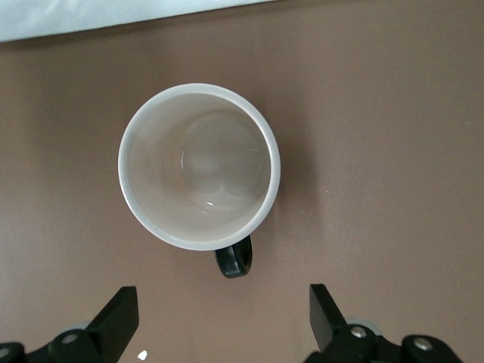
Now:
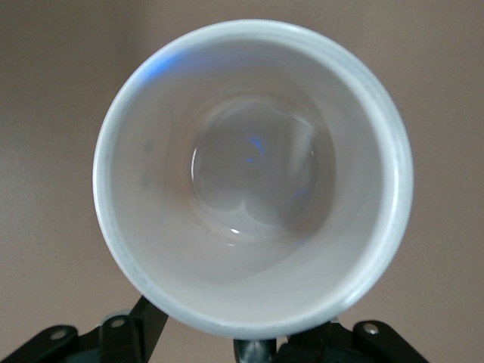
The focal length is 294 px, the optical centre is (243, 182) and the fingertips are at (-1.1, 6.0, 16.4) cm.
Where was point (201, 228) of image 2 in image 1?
[197, 208]
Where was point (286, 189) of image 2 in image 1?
[248, 170]
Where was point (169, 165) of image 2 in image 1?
[165, 169]
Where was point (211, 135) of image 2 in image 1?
[190, 145]
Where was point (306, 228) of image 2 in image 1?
[266, 193]
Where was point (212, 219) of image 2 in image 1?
[204, 201]
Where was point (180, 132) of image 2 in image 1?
[168, 148]
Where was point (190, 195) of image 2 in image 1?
[185, 188]
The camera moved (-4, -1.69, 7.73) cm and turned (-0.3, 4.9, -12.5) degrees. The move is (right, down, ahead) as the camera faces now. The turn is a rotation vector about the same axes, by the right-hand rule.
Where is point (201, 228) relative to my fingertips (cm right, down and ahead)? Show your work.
Same point in image 1: (197, 208)
Lens distortion: small
Without the rotation = (197, 208) rotated by (0.3, -4.9, 12.5) degrees = (167, 193)
Disparity in y = 193 - 228 = -35 px
Pixels from centre = 193 - 182 = 11 px
Depth = (focal length * move down - pixels from centre * move ahead) / disparity = (294 * (-1.69) - 11 * 7.73) / (-35) = (-496.86 - 85.03) / (-35) = -581.89 / (-35) = 16.6 cm
Right of the camera = (x - centre x) * depth / focal length = (201 - 243) * 16.6 / 294 = -2.4 cm
Down from the camera = (y - centre y) * depth / focal length = (228 - 182) * 16.6 / 294 = 2.6 cm
Offset = (right, down, depth) - fingertips = (-2.4, 2.6, 16.6) - (-1.1, 6.0, 16.4) = (-1.3, -3.4, 0.2) cm
Is that point where the fingertips would close? no
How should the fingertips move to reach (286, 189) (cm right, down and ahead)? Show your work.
Same point in image 1: (248, 170)
Lens distortion: small
Without the rotation = (248, 170) rotated by (0.3, -4.9, 12.5) degrees = (226, 167)
Disparity in x = 226 - 286 = -60 px
Pixels from centre = 226 - 243 = -17 px
Depth = (focal length * move right - pixels from centre * move ahead) / disparity = (294 * (-4) - (-17) * 7.73) / (-60) = (-1176 - (-131.41)) / (-60) = -1044.59 / (-60) = 17.4 cm
Right of the camera = (x - centre x) * depth / focal length = (286 - 243) * 17.4 / 294 = 2.5 cm
Down from the camera = (y - centre y) * depth / focal length = (189 - 182) * 17.4 / 294 = 0.4 cm
Offset = (right, down, depth) - fingertips = (2.5, 0.4, 17.4) - (-1.1, 6.0, 16.4) = (3.6, -5.6, 1.0) cm
Is that point where the fingertips would close? no
